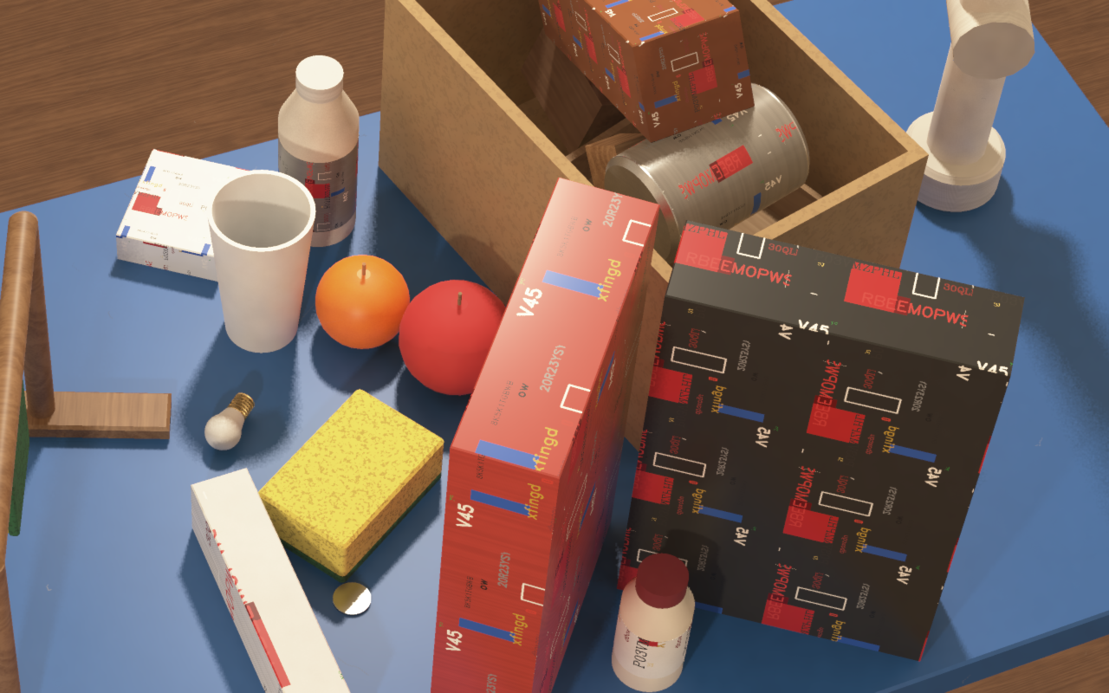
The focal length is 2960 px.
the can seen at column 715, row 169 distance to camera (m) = 1.8
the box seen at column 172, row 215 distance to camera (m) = 1.9
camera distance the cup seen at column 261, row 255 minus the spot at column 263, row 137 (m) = -1.2
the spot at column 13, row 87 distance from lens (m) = 3.1
